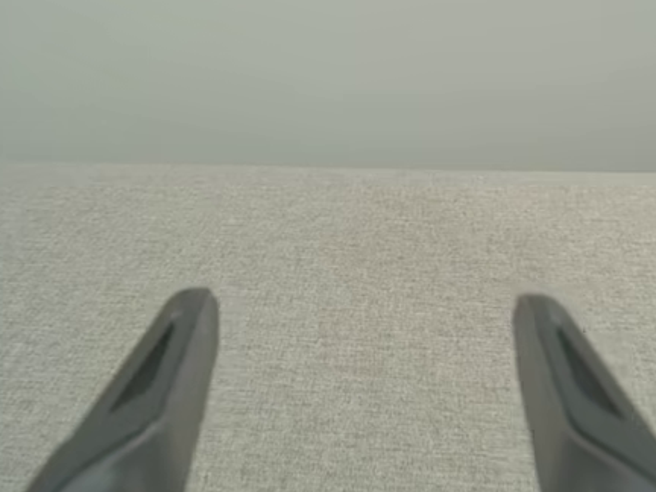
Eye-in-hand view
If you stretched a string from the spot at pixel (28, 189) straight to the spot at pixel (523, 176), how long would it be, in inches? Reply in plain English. It comes to 11.6 inches.
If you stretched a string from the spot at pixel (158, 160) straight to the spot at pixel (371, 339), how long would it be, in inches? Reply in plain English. It comes to 18.7 inches.
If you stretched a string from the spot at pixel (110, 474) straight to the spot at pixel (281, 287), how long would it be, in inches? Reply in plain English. It comes to 10.4 inches.
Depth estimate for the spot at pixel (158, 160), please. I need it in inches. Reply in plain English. Estimated at 28.7 inches.
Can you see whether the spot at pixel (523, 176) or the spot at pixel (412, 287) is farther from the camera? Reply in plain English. The spot at pixel (523, 176) sits farther back.
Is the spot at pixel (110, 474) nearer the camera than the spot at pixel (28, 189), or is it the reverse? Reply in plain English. The nearer one is the spot at pixel (110, 474).
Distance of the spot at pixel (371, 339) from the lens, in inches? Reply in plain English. It's 12.2 inches away.
